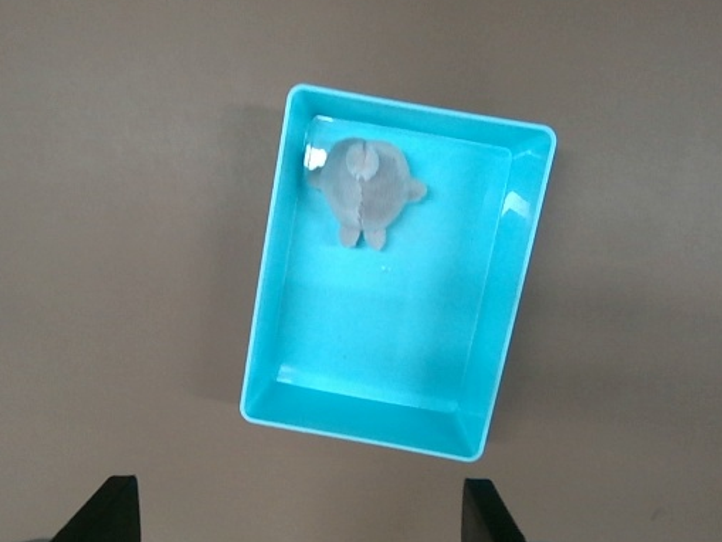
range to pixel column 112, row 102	0.593 meters.
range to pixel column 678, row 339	0.623 meters.
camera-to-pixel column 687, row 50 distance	0.588 meters.
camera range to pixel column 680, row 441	0.637 meters.
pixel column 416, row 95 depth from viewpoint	0.594 meters.
